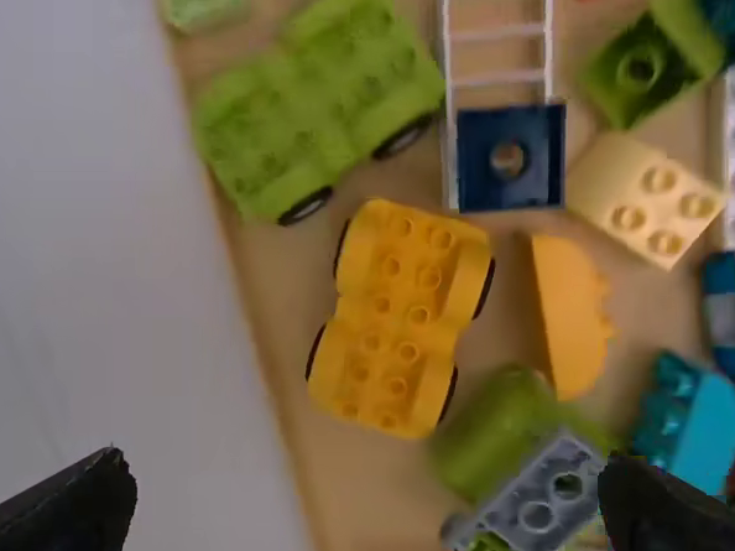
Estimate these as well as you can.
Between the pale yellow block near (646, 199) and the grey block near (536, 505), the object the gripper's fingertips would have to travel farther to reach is the pale yellow block.
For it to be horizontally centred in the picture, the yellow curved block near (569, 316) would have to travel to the left.
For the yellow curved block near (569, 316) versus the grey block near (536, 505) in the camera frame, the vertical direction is up.
